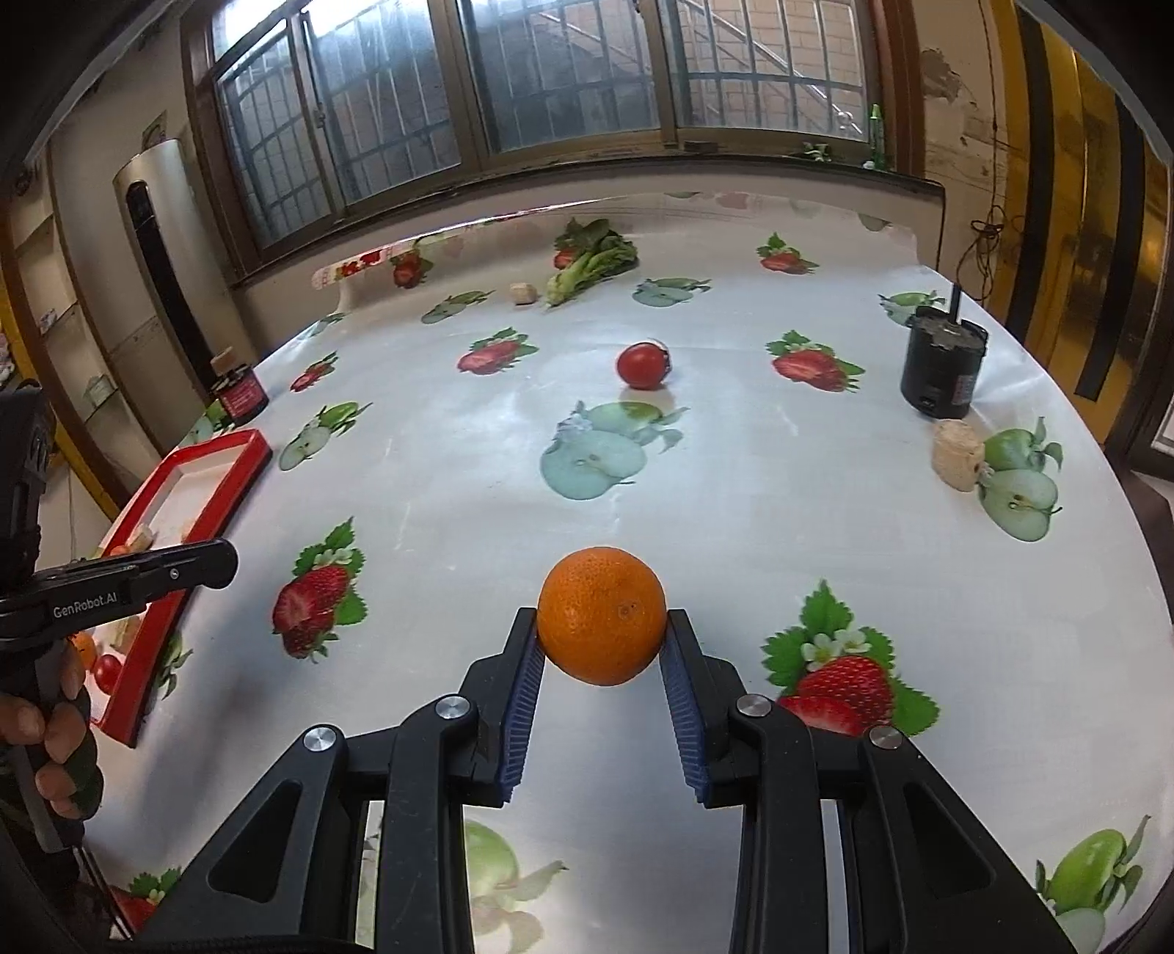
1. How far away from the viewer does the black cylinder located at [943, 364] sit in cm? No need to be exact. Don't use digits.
twenty-two centimetres
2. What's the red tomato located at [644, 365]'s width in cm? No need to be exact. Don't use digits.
four centimetres
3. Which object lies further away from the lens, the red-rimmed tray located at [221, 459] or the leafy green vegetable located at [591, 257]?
the leafy green vegetable
